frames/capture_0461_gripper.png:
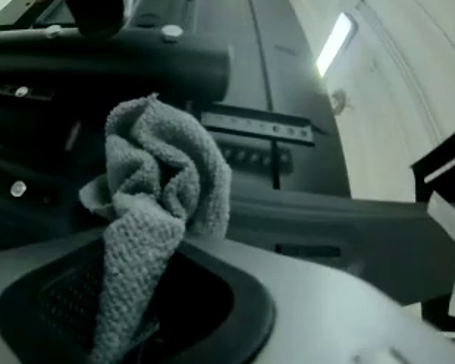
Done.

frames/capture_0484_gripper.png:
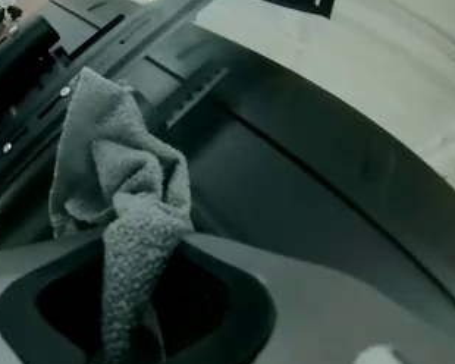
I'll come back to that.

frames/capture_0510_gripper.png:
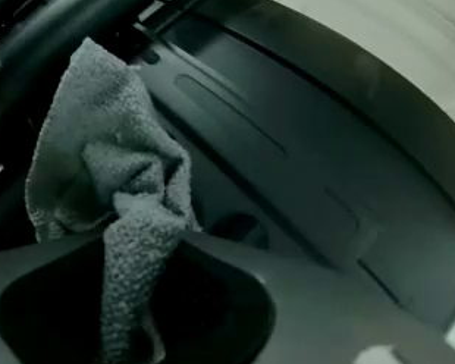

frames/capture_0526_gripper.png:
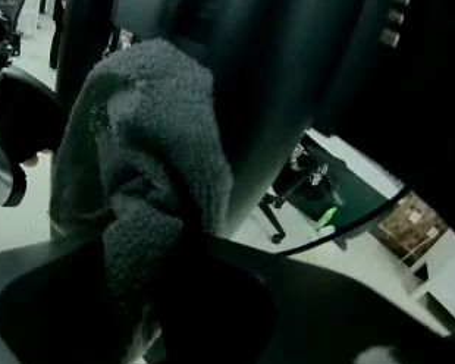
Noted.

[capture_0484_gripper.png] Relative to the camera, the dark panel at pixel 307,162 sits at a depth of 25.5 centimetres.
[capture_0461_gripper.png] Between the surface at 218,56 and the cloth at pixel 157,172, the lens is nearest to the cloth at pixel 157,172.
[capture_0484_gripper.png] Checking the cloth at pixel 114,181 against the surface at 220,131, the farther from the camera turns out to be the surface at 220,131.
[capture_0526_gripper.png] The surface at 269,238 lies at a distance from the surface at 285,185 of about 47.8 centimetres.
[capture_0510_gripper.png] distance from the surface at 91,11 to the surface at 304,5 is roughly 180.2 centimetres
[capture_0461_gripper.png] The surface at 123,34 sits 10.8 centimetres from the camera.
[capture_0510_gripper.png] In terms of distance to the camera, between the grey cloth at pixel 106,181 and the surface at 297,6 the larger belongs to the surface at 297,6.
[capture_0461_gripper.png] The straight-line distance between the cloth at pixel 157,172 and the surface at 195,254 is 4.3 centimetres.
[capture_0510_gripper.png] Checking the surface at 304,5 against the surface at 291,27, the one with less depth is the surface at 291,27.
